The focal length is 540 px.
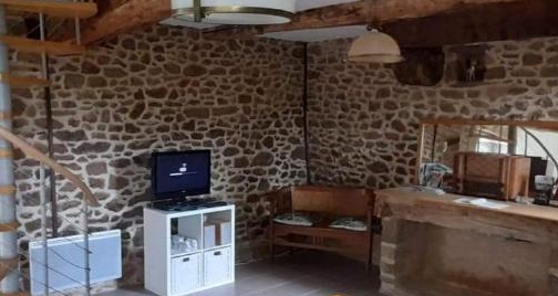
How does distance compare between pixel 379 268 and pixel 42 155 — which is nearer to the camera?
pixel 42 155

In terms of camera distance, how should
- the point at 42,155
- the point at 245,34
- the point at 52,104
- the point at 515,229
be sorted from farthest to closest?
the point at 245,34 > the point at 52,104 > the point at 515,229 > the point at 42,155

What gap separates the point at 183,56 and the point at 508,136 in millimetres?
2873

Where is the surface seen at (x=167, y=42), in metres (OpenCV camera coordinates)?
(-0.94, -0.91, 4.83)

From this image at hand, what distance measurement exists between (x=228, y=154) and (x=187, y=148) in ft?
1.44

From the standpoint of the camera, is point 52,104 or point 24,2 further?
point 52,104

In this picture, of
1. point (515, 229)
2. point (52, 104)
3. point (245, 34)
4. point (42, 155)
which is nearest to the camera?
point (42, 155)

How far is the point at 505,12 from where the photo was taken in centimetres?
349

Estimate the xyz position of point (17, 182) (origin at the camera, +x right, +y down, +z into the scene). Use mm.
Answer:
(-1868, 257, 4164)

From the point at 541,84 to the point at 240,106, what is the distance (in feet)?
9.13

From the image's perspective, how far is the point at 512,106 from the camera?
3.96 meters

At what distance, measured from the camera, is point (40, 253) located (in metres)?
4.23

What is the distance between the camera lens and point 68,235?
14.4 feet

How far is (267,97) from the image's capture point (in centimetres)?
554

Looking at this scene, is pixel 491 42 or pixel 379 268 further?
pixel 379 268

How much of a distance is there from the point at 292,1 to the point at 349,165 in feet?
13.6

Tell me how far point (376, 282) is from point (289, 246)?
1235mm

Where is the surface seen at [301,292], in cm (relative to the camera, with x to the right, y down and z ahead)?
(21, 122, 451)

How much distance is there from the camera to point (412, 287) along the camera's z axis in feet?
14.0

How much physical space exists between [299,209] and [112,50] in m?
2.24

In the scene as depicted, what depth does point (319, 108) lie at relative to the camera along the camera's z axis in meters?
5.72

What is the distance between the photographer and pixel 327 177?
5.69 m

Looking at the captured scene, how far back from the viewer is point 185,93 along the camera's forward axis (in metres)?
4.97
